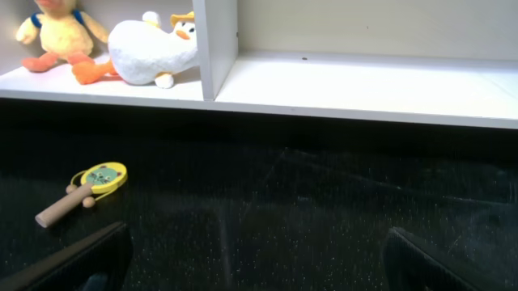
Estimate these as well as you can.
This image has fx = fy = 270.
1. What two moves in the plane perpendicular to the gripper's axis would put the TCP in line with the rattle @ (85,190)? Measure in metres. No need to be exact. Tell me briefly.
Shift 0.20 metres to the left and 0.11 metres down.
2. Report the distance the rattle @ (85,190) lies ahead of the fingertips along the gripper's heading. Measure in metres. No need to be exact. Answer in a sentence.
The axial distance from the jaws to the rattle @ (85,190) is 0.16 metres.
